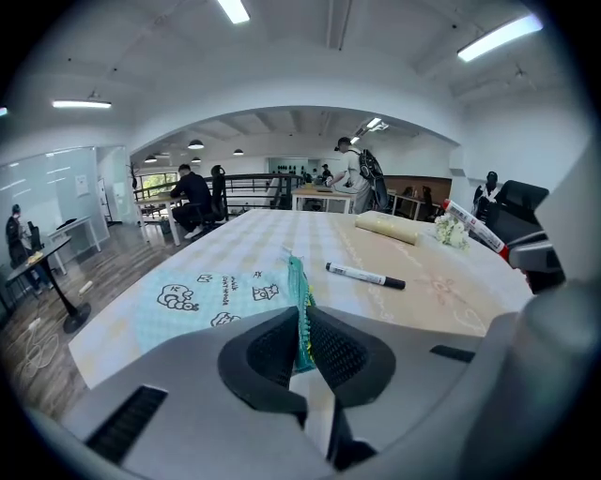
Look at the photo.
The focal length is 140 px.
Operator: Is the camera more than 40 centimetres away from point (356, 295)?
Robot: No
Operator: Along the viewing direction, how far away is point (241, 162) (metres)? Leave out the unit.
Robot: 4.678
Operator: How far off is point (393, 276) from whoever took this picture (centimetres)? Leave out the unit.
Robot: 24.9
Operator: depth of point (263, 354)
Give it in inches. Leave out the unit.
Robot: 2.5
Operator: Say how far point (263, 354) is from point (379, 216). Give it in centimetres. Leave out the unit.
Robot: 57.8
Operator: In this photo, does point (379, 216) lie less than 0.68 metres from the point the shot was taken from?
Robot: Yes
